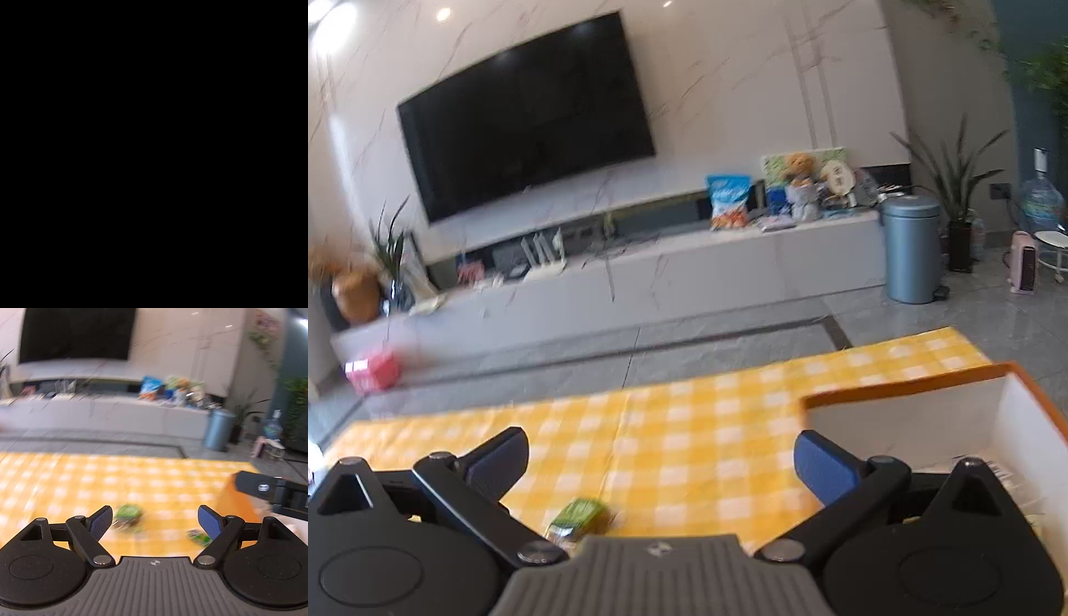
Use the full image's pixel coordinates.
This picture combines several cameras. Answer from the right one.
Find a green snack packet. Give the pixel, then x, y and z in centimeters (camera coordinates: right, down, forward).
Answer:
(577, 517), at (-9.6, 18.5, 32.7)

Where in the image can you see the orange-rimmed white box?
[918,397]

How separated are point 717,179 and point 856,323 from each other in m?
0.88

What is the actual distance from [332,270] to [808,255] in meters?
3.06

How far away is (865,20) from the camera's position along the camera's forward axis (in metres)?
1.52

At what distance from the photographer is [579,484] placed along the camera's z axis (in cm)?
40.9

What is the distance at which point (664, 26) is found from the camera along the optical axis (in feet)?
5.23

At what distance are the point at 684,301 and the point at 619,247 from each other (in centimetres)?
42.4

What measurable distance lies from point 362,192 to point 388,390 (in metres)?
1.27

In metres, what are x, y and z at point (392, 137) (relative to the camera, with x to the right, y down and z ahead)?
(-1.699, -1.037, 1.835)

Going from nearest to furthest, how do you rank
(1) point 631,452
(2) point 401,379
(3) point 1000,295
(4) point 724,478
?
1. (4) point 724,478
2. (1) point 631,452
3. (3) point 1000,295
4. (2) point 401,379

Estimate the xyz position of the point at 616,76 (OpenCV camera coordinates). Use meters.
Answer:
(-0.296, -1.022, 1.608)

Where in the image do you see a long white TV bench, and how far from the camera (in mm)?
(669, 282), 1775 mm

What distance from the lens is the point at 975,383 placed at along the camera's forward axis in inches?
12.00

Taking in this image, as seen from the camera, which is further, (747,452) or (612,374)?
(612,374)

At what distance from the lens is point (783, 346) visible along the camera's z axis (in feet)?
4.71

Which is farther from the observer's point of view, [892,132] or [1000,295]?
[892,132]

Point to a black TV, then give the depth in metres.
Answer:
[525, 111], 1.689 metres

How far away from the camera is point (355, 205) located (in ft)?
6.57

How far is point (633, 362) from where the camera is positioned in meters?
1.58

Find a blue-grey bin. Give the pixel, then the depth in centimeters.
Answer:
(910, 246), 144.6 centimeters

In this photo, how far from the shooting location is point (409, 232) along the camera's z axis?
2067 mm
